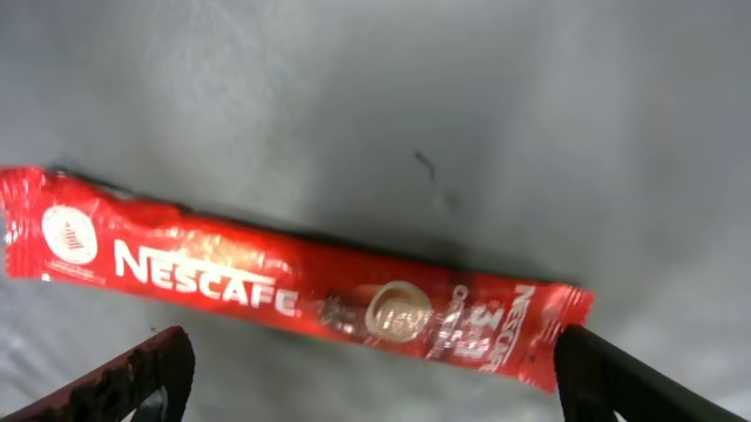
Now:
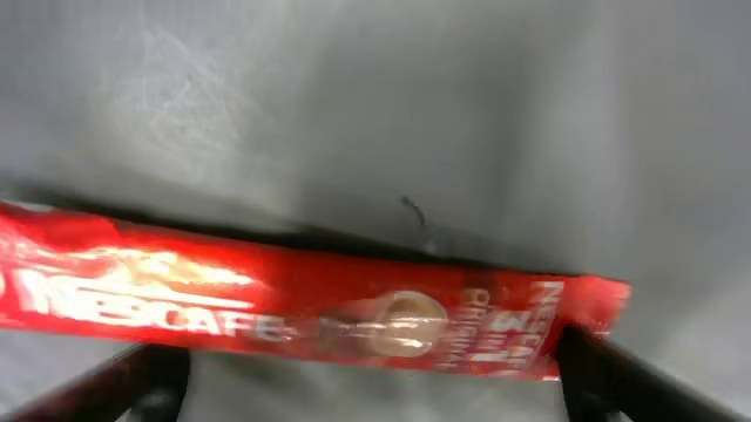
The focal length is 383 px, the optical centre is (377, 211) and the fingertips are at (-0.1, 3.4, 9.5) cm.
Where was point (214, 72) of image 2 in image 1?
[252, 36]
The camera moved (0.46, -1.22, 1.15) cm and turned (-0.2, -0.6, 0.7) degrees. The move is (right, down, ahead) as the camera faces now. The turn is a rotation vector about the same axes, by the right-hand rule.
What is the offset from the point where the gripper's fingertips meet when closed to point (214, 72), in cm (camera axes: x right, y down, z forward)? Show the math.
In image 1: (252, 36)
Lens distortion: small
With the camera's turn undone = (252, 36) rotated by (0.2, 0.6, -0.7) degrees = (254, 36)
Shift in x = 254 - 214 = 40 px
Pixels from centre = 254 - 377 = -123 px
Depth = (focal length * move right - pixels from centre * move ahead) / shift = (383 * 0.46 - (-123) * 1.15) / 40 = (176.18 - (-141.45)) / 40 = 317.63 / 40 = 7.9 cm
Right of the camera = (x - centre x) * depth / focal length = (214 - 377) * 7.9 / 383 = -3.4 cm
Down from the camera = (y - centre y) * depth / focal length = (72 - 211) * 7.9 / 383 = -2.9 cm
From the fingertips = (right, down, depth) - fingertips = (-3.4, -2.9, 7.9) - (-0.1, 3.4, 9.5) = (-3.3, -6.3, -1.6) cm
Between the fingers? no
